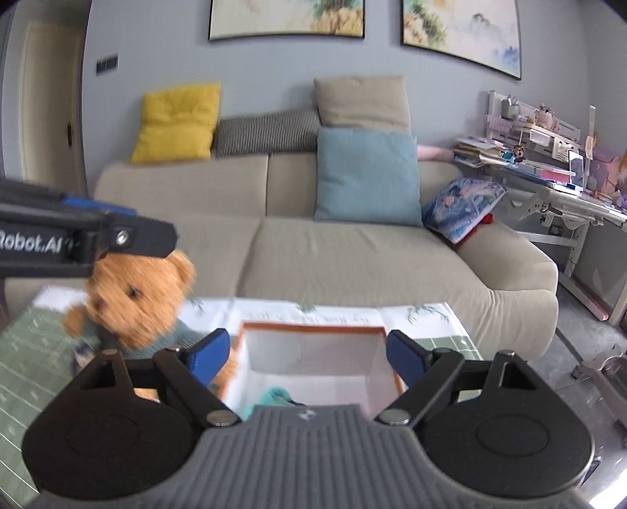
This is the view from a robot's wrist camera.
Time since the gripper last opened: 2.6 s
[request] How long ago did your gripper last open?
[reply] My gripper last opened 2.6 seconds ago.
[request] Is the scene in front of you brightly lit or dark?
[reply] Brightly lit
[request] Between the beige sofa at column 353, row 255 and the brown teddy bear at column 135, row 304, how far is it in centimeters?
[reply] 69.6
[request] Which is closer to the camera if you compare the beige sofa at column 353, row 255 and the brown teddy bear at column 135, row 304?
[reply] brown teddy bear
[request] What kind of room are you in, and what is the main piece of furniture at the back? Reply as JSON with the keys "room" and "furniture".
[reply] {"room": "living room", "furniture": "sofa"}
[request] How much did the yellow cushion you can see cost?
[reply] Can't tell from the photo
